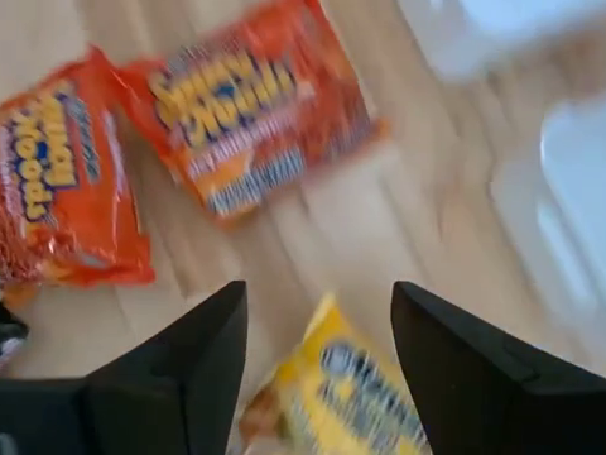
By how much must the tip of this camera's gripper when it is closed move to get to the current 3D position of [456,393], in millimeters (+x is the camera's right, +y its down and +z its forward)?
(22, 11, -35)

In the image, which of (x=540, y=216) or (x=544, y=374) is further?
(x=540, y=216)

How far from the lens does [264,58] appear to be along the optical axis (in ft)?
0.789

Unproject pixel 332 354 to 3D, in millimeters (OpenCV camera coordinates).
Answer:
(17, 76, 244)

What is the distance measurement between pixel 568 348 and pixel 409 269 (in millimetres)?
112

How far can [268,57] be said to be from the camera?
24.1cm

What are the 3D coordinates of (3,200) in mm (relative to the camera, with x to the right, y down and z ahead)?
(-185, -17, 241)

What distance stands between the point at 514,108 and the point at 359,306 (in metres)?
0.173

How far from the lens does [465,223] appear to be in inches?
11.06

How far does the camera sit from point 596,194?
0.891 feet

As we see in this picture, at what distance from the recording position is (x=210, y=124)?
24.0cm

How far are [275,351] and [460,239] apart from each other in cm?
14.6

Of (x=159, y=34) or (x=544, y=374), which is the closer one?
(x=544, y=374)

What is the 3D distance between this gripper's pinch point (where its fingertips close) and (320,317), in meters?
0.147

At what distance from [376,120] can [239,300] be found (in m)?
0.199

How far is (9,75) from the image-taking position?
29.8cm

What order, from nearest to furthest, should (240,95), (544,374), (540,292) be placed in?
(544,374)
(240,95)
(540,292)

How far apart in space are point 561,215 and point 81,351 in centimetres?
33.6

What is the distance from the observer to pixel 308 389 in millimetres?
242

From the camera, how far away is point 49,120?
235mm

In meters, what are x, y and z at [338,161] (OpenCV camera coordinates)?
(0.022, -0.042, 0.259)

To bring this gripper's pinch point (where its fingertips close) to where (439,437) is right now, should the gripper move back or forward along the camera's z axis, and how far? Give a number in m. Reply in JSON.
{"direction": "back", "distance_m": 0.029}

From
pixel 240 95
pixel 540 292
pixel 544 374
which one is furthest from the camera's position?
pixel 540 292

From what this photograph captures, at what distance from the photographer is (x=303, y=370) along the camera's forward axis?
0.799 ft

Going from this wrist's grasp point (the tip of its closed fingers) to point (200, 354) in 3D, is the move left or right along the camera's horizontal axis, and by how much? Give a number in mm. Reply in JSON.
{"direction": "left", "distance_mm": 22}

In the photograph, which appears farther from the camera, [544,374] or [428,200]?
[428,200]

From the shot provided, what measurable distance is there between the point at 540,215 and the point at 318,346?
16.9cm
